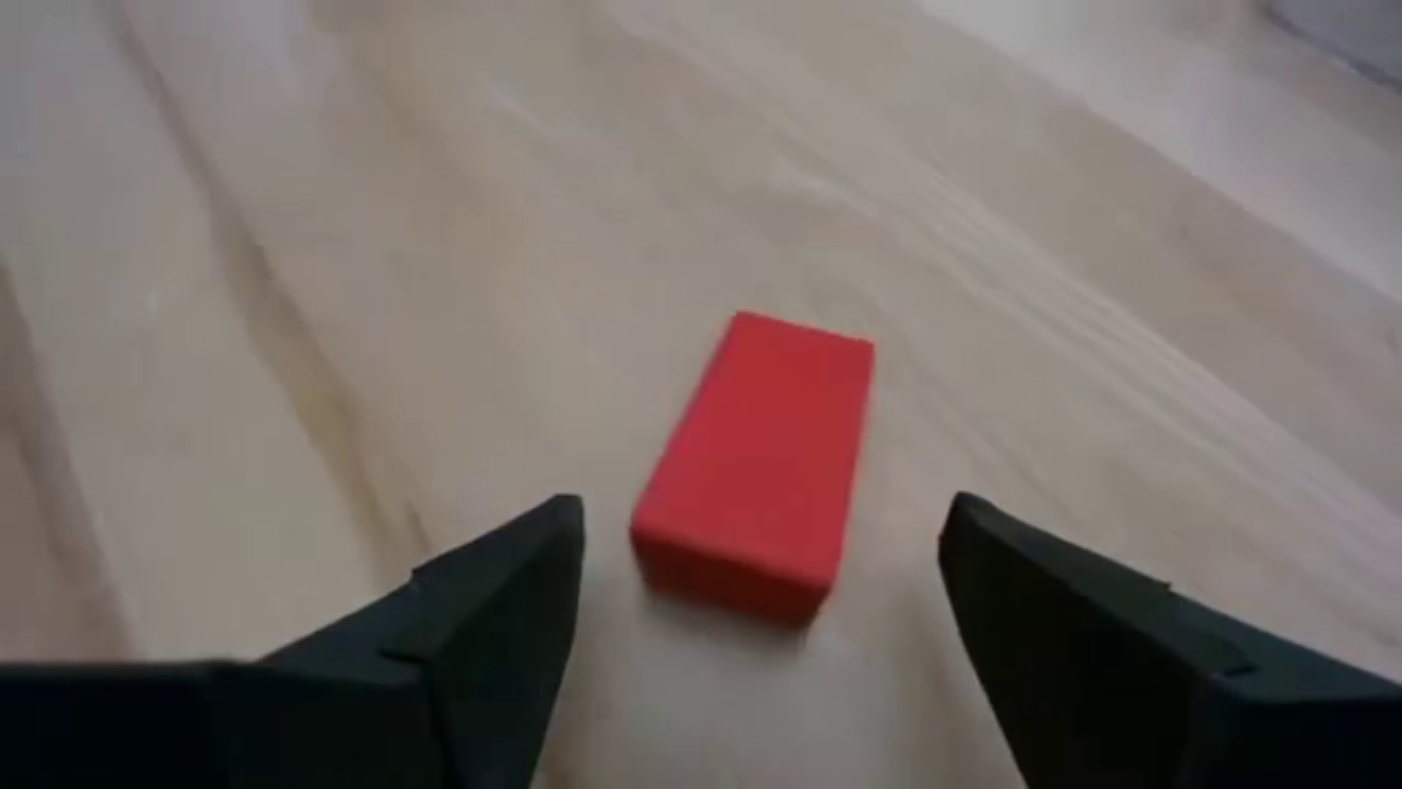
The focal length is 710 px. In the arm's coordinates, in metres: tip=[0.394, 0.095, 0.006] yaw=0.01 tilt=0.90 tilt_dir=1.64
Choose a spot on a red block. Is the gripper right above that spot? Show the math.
Red block: pixel (754, 459)
Spot straight below the gripper: (773, 518)
Error right in the picture ≈ -0.003 m
Error up in the picture ≈ 0.009 m
Picture right, in the arm's axes = (cos(yaw), sin(yaw)) = (cos(0.01), sin(0.01)) = (1.000, 0.010)
Picture up, in the arm's axes = (-sin(yaw), cos(yaw)) = (-0.010, 1.000)
Move = error right × picture right + error up × picture up = -0.003 × (1.000, 0.010) + 0.009 × (-0.010, 1.000) = (-0.003, 0.009) m
New position = tip + move = (0.394, 0.095) + (-0.003, 0.009) = (0.391, 0.104) m
Length of the move = √((-0.003)² + 0.009²) = 0.009 m
Lined up (within 0.02 m)? 0.009 < 0.02, so yes
